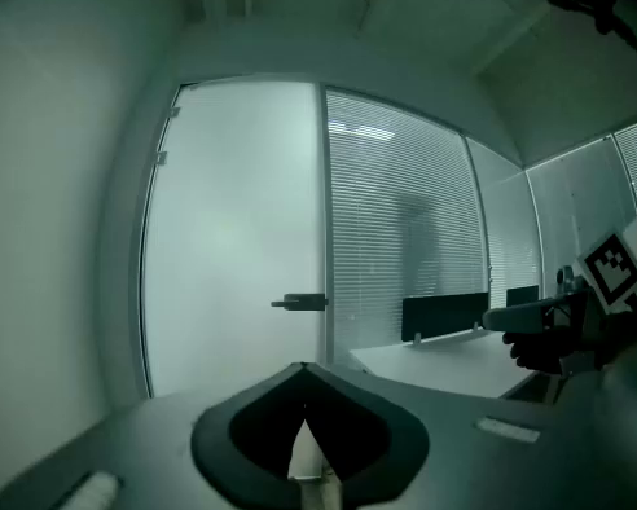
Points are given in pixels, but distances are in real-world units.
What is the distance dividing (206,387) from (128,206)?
38.54 inches

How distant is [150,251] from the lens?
755 millimetres

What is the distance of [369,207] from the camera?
1044 millimetres

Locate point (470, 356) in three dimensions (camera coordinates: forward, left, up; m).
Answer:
(0.690, -0.685, -0.435)

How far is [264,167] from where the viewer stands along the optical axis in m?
0.937

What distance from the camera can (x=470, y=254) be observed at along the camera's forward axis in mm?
1204

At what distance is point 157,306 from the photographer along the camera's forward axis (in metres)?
0.728

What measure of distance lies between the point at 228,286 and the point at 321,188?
66.7 centimetres

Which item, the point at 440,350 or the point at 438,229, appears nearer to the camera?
the point at 440,350

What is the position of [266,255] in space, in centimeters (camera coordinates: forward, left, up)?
(88.1, 24.2, -0.2)

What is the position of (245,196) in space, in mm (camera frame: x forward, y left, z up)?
(895, 350, 290)

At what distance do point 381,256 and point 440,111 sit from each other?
1407mm

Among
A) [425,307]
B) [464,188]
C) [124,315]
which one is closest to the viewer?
[124,315]

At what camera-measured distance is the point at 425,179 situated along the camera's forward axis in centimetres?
118.1

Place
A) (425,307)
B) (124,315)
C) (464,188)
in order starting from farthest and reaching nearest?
(464,188)
(425,307)
(124,315)

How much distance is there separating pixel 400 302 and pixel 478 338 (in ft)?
1.770

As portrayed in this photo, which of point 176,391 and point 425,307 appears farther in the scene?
point 425,307

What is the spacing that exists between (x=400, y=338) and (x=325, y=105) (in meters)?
1.445

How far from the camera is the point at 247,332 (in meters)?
0.814

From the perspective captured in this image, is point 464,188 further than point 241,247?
Yes

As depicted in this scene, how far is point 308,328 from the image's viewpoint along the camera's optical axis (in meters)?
0.880

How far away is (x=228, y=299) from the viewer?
0.815 meters

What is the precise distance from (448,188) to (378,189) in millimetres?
602
